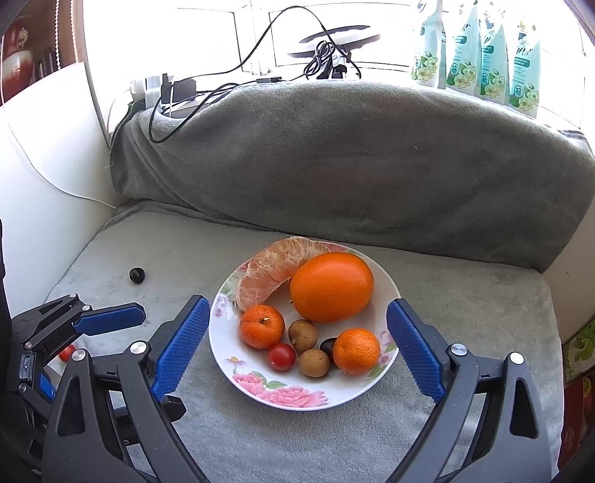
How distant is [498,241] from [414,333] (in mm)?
246

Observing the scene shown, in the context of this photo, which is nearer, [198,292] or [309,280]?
[309,280]

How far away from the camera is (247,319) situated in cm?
19.8

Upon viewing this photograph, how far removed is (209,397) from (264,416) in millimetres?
55

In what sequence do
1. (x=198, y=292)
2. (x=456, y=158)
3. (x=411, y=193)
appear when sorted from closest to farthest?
1. (x=456, y=158)
2. (x=411, y=193)
3. (x=198, y=292)

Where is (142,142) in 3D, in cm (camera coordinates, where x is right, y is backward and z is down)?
(-26.4, -31.4, -16.6)

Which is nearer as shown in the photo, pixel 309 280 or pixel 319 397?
pixel 319 397

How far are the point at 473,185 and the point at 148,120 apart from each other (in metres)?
0.438

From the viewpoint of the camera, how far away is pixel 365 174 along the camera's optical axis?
234mm

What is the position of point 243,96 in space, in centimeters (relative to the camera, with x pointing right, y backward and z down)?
(-5.8, -21.3, -15.4)

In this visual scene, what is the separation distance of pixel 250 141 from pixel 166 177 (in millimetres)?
196

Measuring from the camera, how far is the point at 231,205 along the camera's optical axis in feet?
1.086

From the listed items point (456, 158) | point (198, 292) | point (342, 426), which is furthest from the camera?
point (198, 292)

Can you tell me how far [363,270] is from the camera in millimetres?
194

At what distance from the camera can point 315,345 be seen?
204 millimetres

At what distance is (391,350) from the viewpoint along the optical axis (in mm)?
168

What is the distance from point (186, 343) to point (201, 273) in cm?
22.1

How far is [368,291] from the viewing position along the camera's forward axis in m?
0.194

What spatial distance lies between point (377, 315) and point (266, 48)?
1082 millimetres

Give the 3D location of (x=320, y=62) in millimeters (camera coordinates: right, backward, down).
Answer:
(32, -249, -238)

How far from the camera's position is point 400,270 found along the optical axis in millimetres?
260

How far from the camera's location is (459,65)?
0.224 m

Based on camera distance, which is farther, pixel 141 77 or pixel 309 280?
pixel 141 77
